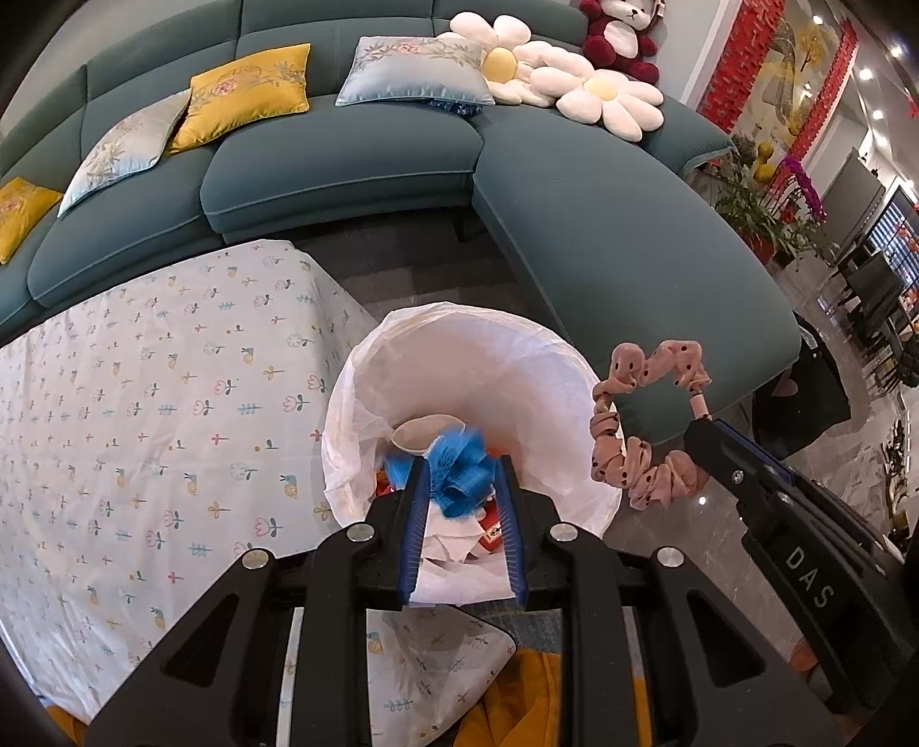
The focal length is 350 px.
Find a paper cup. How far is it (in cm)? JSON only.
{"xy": [423, 432], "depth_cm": 42.0}
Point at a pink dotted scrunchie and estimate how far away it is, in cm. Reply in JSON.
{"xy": [643, 460], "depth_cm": 13.7}
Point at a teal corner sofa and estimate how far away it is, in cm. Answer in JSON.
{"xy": [603, 229], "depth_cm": 57.8}
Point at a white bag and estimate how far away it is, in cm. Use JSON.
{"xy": [517, 345], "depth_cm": 35.2}
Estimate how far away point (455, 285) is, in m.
1.002
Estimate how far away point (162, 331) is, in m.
0.296
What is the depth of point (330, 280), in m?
0.425
